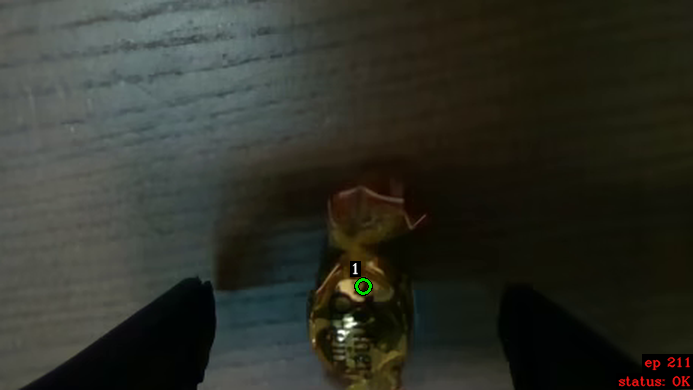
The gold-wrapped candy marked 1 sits 1.0cm from the gripper's fingertips.
